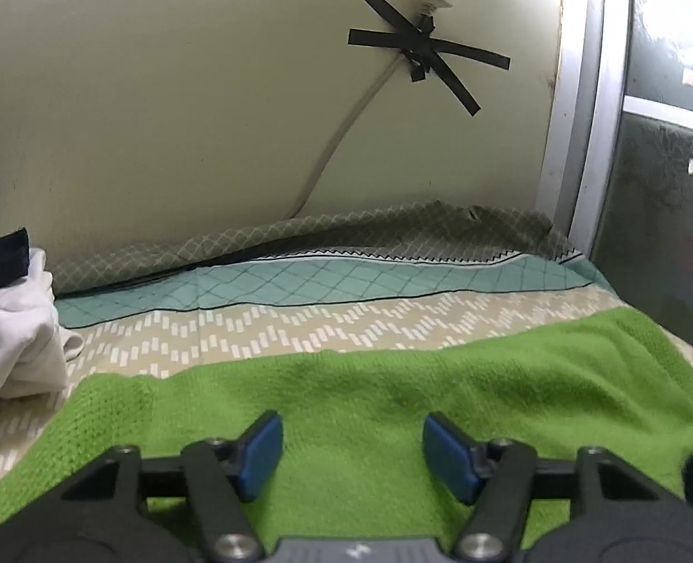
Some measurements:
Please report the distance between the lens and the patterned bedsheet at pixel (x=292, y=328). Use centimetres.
approximately 29.8 cm

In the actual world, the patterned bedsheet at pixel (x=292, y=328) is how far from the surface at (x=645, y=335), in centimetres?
approximately 26.3 cm

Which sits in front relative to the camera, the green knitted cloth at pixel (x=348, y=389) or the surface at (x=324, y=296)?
the green knitted cloth at pixel (x=348, y=389)

